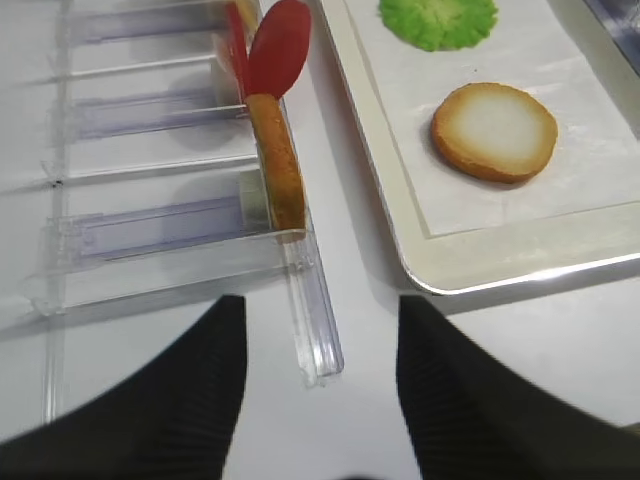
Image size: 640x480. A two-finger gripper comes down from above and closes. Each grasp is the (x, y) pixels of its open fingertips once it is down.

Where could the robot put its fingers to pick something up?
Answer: [[241, 171], [308, 159]]

